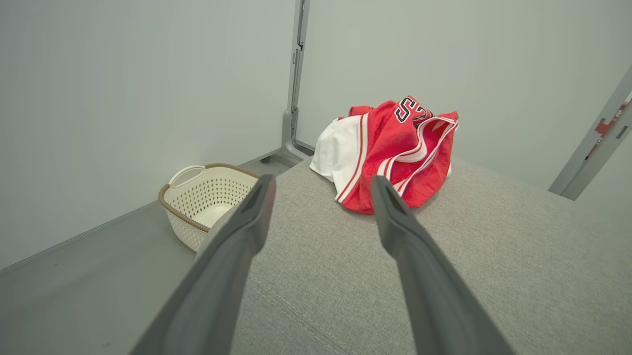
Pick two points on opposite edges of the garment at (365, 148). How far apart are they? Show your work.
Physical span ≈ 19.6 cm
Opposite edges: (320, 135), (447, 173)
Span in the image = √((447 − 320)² + (173 − 135)²) = 133 px
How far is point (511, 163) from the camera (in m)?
0.723
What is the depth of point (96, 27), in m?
0.427
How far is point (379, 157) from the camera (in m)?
0.309
